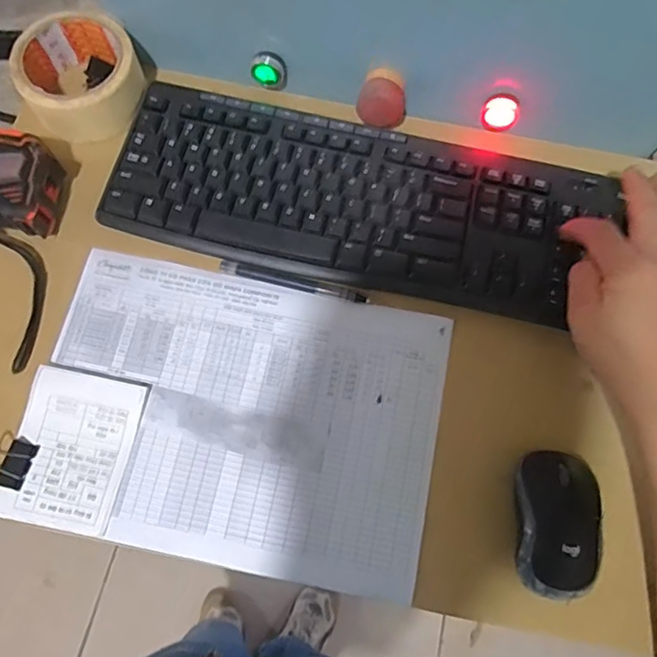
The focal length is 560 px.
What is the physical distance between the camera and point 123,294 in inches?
17.36

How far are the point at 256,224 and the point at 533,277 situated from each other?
0.721ft

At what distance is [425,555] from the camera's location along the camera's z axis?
1.286ft

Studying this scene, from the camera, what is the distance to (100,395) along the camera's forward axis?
0.414m

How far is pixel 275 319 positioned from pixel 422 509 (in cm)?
17.8

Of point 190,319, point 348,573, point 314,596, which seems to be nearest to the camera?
point 348,573

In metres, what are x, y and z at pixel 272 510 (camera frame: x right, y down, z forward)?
(-0.040, 0.129, 0.399)

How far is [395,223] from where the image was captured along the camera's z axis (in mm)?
445

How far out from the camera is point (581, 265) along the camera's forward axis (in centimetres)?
39.5

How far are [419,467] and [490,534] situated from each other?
67mm

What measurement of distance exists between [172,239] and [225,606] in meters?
1.128

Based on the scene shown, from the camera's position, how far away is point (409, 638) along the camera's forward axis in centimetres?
133.6

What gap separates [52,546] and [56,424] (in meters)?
1.120

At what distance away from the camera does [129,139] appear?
1.529 ft

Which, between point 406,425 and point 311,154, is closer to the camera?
point 406,425

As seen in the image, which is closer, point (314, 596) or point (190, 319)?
point (190, 319)

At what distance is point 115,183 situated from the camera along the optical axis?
0.452m

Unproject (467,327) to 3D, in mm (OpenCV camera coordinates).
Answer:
(108, -1, 440)

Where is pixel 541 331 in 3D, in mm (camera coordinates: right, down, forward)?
(165, 2, 437)

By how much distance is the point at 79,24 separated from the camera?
0.476 meters

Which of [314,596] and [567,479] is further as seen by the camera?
[314,596]

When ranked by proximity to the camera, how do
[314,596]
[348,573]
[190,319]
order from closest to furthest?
[348,573] → [190,319] → [314,596]

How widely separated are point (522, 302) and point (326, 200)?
6.81 inches
